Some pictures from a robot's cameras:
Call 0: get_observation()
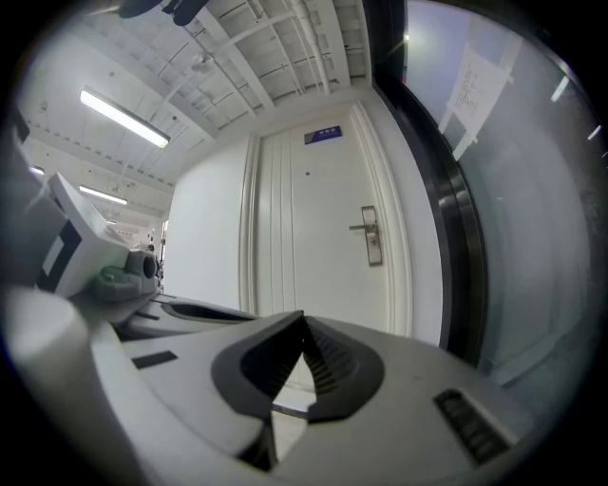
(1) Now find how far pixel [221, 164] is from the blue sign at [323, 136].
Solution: 1004 mm
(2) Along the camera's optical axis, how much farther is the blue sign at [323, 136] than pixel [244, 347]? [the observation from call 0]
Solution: 886 mm
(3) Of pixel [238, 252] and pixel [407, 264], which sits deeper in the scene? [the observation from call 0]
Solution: pixel [238, 252]
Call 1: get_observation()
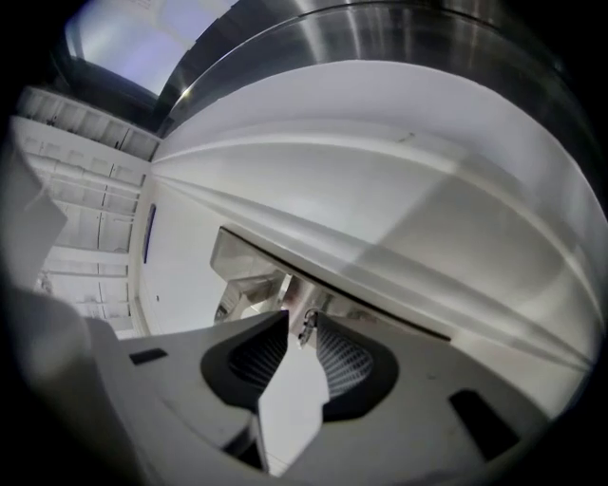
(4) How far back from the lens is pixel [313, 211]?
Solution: 118 mm
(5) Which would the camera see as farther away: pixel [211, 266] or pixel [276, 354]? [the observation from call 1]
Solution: pixel [211, 266]
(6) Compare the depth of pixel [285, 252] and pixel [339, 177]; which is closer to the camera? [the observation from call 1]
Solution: pixel [339, 177]
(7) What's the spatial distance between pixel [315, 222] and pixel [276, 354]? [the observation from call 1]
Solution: 106 mm
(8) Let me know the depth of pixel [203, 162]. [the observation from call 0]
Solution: 1359 mm
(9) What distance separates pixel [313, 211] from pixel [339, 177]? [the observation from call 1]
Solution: 34 mm
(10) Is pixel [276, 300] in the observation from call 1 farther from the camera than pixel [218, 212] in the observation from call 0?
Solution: no
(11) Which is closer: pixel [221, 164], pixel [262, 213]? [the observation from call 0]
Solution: pixel [262, 213]
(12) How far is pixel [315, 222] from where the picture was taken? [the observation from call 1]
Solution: 118 mm
